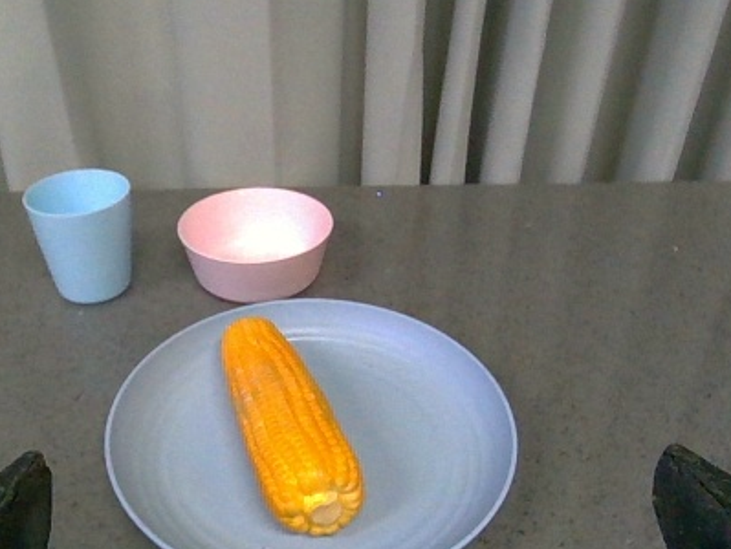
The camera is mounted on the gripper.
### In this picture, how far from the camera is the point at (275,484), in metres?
0.345 metres

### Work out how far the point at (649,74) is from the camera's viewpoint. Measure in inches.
28.7 inches

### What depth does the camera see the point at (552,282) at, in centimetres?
59.3 centimetres

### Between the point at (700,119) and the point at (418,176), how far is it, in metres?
0.282 metres

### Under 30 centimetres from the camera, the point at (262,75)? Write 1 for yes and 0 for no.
0

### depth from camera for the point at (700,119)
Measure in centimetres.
75.8 centimetres

